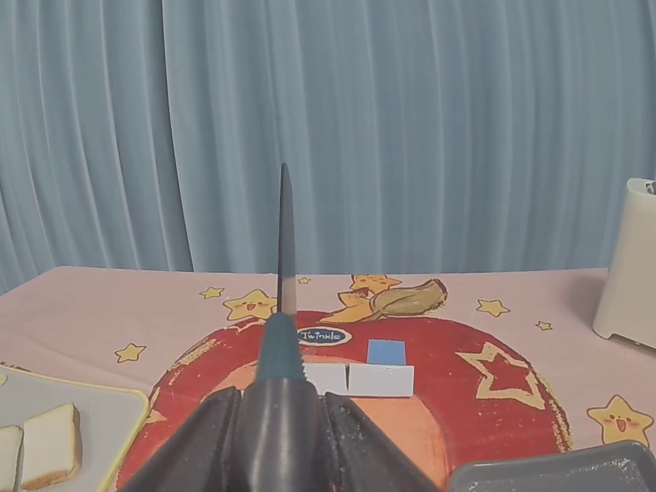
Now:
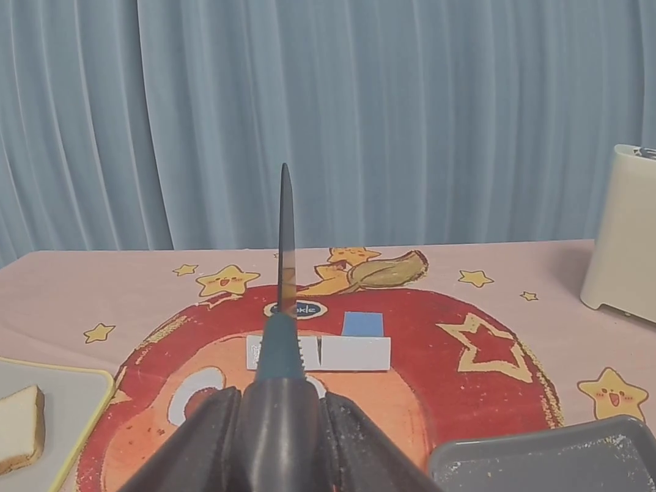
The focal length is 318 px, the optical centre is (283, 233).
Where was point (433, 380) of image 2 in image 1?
[452, 406]
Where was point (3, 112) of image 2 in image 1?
[27, 126]
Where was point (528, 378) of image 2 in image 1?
[541, 405]
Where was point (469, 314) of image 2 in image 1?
[487, 343]
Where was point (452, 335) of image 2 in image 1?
[470, 363]
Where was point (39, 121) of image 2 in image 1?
[63, 137]
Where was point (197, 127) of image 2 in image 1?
[219, 149]
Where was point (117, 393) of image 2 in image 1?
[152, 413]
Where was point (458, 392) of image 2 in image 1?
[475, 417]
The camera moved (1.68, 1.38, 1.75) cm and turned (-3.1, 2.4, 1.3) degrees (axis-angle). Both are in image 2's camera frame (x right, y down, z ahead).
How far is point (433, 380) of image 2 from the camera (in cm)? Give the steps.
Match in image 1: (452, 406)
Lens distortion: too large to triangulate
Depth ≈ 21.6 cm
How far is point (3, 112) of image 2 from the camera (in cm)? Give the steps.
Match in image 1: (27, 126)
Lens distortion: too large to triangulate
Depth ≈ 106.8 cm
